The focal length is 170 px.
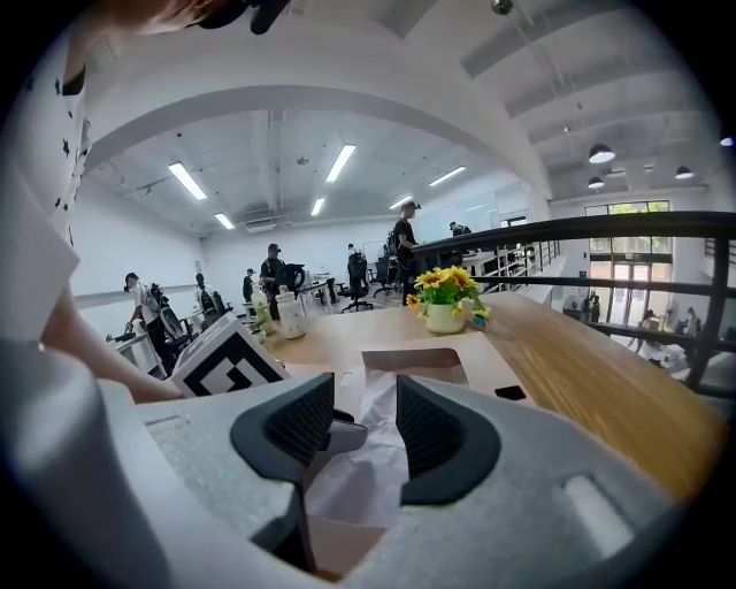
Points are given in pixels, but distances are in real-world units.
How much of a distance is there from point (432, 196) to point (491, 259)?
4361mm

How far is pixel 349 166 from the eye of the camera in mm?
3653

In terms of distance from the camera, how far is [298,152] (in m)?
2.777

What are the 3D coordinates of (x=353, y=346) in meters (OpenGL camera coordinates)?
(-0.032, -0.146, -0.454)

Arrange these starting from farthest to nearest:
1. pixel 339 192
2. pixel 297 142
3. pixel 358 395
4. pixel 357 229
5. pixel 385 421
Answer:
pixel 357 229, pixel 339 192, pixel 297 142, pixel 358 395, pixel 385 421

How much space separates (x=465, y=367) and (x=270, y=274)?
3352 mm

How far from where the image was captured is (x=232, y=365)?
0.315 feet

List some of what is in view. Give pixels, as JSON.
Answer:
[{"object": "paper", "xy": [368, 465]}]

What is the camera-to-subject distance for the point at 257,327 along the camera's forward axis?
59.0 cm

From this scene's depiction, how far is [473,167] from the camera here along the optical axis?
11.841ft

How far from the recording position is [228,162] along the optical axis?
7.425 feet

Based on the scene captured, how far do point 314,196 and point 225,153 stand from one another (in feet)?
9.736

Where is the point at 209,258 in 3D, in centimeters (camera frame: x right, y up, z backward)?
(-510.7, 111.1, -458.2)

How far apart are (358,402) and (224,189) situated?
488.0 cm

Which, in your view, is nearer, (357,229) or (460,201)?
(460,201)

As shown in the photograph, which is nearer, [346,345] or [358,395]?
[358,395]

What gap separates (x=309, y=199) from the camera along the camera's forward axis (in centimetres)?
497.3

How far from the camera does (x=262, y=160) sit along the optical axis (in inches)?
102.17
